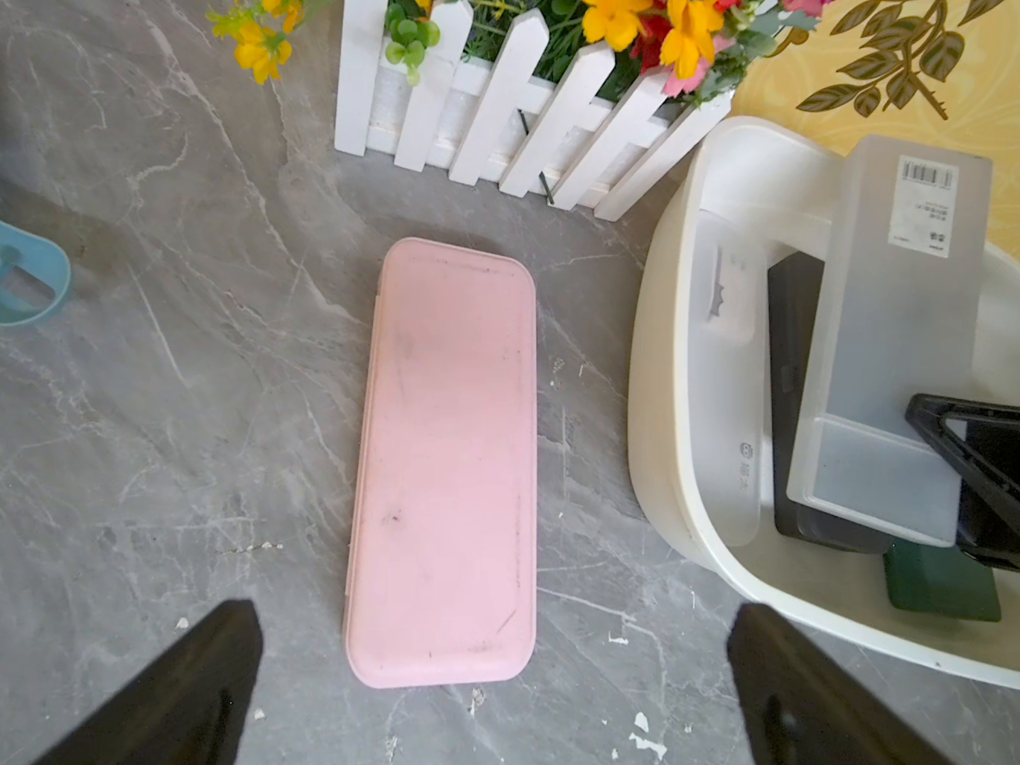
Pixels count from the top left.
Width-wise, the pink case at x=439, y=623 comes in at 9.0 cm.
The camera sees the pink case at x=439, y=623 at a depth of 22.6 cm.
